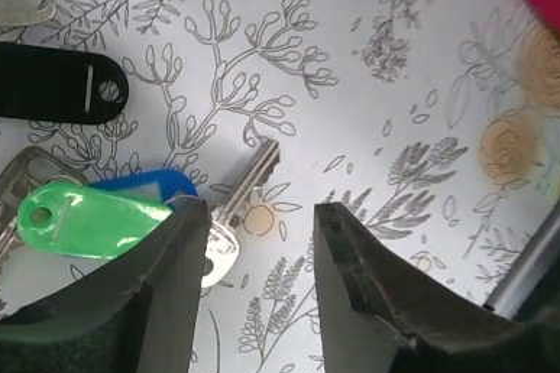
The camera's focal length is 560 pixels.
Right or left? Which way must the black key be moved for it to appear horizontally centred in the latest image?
Right.
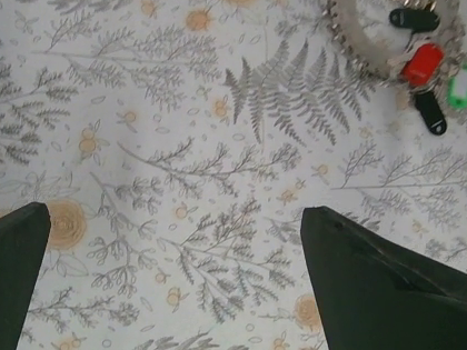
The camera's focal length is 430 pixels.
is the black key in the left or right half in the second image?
Right.
